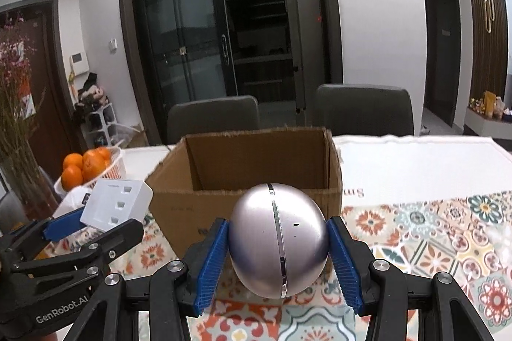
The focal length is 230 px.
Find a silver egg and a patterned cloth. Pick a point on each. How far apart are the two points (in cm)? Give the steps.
Silver egg: pixel (278, 238), depth ~ 9.7 cm
Patterned cloth: pixel (251, 332), depth ~ 21.4 cm
Difference in the image plane ~ 17.0 cm
Depth difference = 21.4 - 9.7 = 11.7 cm
Total distance = sqrt(difference in the image plane**2 + depth difference**2) = sqrt(17.0**2 + 11.7**2) = 20.6 cm
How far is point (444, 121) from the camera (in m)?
2.478
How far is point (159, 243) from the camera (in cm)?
34.8
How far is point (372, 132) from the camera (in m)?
0.747
